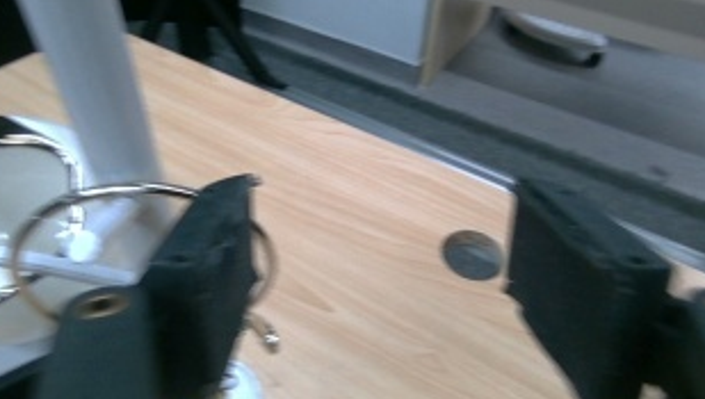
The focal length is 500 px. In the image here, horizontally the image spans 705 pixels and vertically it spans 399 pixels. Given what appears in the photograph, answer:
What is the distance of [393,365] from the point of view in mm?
321

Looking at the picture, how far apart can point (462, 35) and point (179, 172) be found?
1539 millimetres

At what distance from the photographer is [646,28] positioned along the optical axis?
48.12 inches

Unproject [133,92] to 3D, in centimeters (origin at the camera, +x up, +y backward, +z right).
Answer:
(2.9, -13.0, -5.9)

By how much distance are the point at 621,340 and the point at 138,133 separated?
0.409 ft

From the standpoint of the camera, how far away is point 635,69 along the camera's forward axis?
1.794 meters

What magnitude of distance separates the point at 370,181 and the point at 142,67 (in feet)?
1.029

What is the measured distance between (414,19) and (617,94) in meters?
0.745

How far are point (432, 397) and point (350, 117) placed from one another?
1278mm

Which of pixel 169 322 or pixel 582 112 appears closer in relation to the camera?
pixel 169 322

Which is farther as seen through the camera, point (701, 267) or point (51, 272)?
point (701, 267)

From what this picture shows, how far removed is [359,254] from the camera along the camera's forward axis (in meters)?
0.384

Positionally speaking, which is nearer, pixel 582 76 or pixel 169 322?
pixel 169 322

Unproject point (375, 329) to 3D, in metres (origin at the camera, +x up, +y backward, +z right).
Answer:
(-0.087, -0.339, 0.015)

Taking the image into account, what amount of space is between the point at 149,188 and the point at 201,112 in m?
0.381

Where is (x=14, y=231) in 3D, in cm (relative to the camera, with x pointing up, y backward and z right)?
(-2.1, -32.7, -22.8)

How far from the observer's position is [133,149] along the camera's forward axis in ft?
0.456

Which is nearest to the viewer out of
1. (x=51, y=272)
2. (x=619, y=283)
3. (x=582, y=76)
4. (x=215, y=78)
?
(x=619, y=283)

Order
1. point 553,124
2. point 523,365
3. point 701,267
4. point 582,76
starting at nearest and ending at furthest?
point 523,365, point 701,267, point 553,124, point 582,76

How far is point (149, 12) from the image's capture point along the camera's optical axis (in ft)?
5.256

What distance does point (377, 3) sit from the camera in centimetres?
153.9

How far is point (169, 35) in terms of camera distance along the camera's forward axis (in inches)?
71.14

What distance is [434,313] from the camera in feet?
1.147
